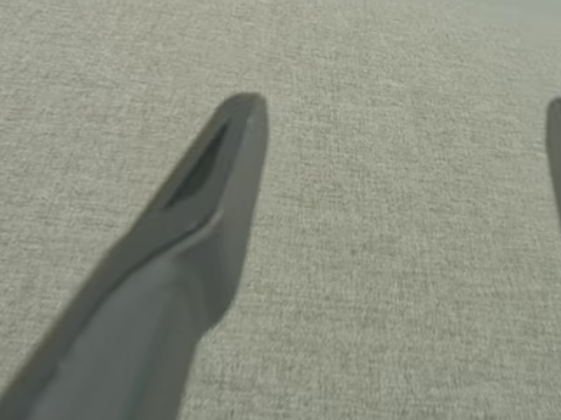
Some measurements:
Which is closer: point (x=217, y=12), point (x=446, y=371)? -> point (x=446, y=371)
Is it the case that point (x=502, y=336) is closer to the camera than point (x=238, y=0)? Reply YES or NO. -> YES
which is deeper point (x=393, y=46) or point (x=135, y=175) -> point (x=393, y=46)
